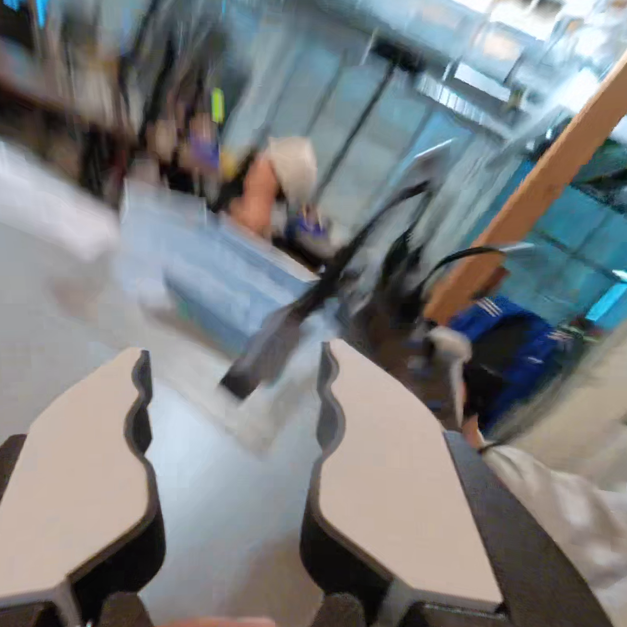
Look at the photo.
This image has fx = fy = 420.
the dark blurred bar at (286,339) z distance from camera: 23.3cm
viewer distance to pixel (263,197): 184.7cm
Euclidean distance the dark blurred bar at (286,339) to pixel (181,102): 142.1cm
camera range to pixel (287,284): 62.5cm
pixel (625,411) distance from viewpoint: 312.7cm
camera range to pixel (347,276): 28.3cm
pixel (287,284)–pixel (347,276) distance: 34.8cm
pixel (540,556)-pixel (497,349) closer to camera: pixel (540,556)
